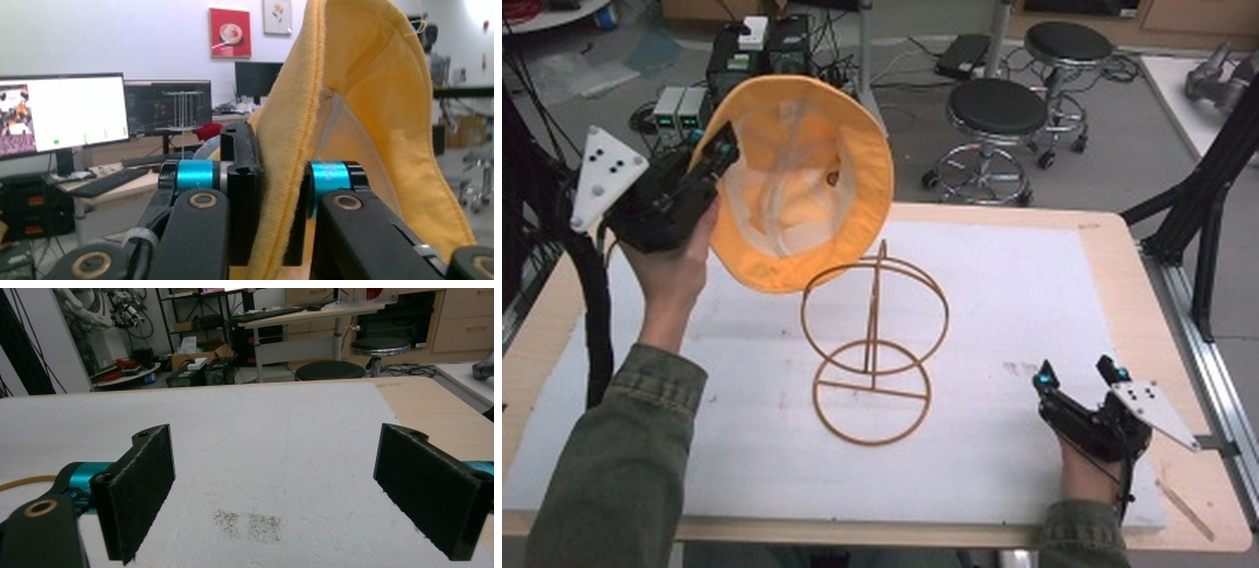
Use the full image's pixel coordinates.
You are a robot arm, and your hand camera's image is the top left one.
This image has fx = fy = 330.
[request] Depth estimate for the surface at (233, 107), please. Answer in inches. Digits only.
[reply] 129.1
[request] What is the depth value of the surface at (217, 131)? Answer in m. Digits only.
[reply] 1.770
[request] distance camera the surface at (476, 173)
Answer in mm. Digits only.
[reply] 3606
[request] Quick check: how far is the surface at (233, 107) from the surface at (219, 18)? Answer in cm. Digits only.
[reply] 102.2
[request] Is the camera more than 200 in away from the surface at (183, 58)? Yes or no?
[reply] No.
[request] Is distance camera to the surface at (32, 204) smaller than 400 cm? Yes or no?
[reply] Yes.
